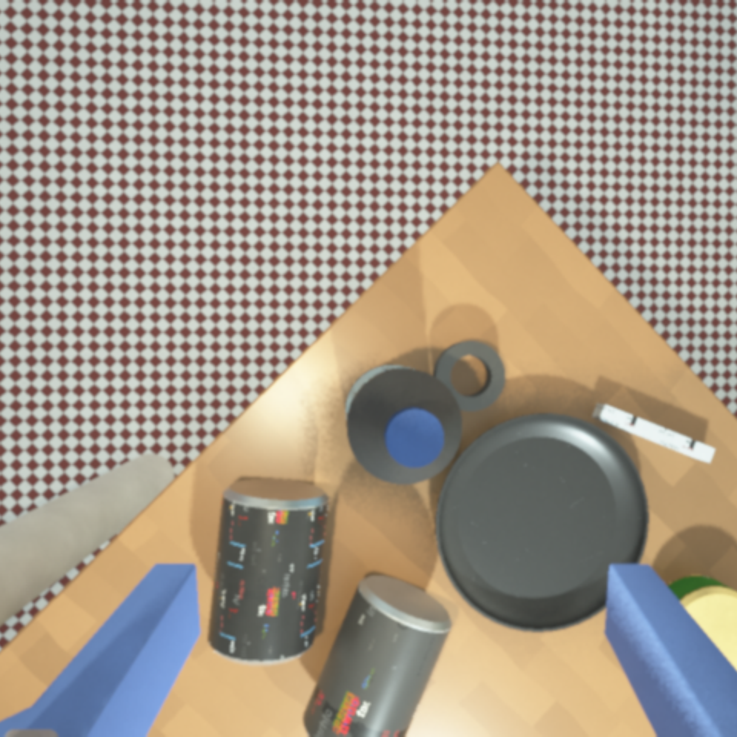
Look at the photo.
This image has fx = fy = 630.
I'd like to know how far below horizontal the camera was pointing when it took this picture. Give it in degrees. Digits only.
87
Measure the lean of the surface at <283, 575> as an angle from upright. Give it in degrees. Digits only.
71
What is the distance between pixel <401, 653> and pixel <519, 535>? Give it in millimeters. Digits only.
135
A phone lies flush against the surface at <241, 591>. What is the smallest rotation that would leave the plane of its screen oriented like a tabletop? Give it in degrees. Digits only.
21
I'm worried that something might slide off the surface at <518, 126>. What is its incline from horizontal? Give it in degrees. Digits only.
0
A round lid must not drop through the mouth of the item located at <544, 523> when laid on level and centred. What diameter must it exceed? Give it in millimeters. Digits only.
166
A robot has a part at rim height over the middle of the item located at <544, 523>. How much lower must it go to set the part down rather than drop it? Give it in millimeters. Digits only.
16
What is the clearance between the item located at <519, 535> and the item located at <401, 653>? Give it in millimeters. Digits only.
15
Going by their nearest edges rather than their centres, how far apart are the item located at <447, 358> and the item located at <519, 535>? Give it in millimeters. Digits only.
16
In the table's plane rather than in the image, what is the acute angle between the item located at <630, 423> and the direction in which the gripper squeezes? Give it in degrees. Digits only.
21
